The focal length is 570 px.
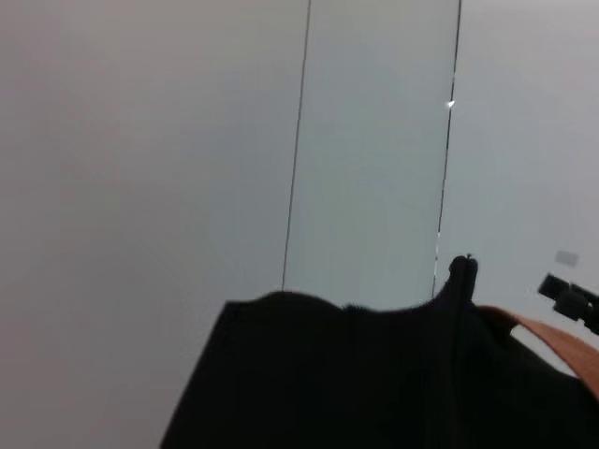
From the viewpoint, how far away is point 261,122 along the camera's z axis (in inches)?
24.76

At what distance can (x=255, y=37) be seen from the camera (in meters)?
0.609

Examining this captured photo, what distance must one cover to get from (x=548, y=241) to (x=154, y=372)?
0.640m

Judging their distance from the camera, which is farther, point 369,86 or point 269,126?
point 369,86

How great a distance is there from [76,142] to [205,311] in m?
0.229

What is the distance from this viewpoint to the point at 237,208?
2.017 feet

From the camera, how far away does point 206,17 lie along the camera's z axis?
0.554m

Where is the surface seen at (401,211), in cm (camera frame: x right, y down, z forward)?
(17.1, -2.4, 89.8)

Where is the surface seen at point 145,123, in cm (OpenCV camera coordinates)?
(-13.2, -9.3, 51.0)

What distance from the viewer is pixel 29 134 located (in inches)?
16.86

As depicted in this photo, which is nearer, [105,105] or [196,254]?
[105,105]

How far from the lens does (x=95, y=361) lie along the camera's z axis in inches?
19.75

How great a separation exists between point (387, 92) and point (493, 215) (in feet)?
0.935

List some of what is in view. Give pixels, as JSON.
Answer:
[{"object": "strap", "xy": [552, 342]}, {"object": "bag", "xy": [374, 383]}]

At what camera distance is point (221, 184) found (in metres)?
0.591

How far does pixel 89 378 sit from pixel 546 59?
0.815 metres

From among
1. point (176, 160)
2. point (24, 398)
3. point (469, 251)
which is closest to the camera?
point (24, 398)

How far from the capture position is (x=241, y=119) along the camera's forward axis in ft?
1.982
